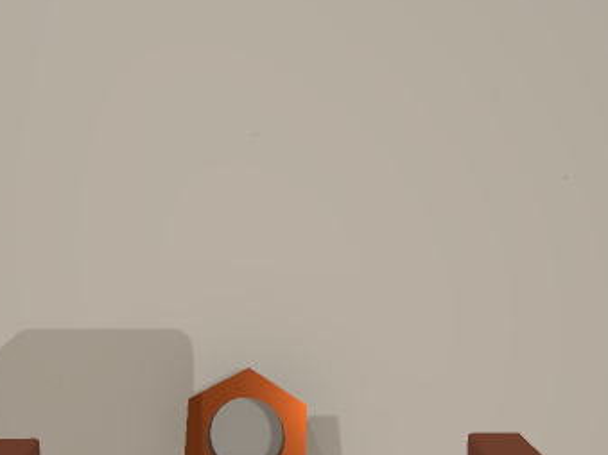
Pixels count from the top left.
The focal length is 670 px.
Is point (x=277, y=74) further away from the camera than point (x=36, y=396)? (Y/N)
Y.
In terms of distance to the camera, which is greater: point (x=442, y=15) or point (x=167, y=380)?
Point (x=442, y=15).
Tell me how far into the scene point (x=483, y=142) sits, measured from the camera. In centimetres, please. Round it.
22 centimetres.
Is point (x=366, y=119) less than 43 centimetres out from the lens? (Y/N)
Y.
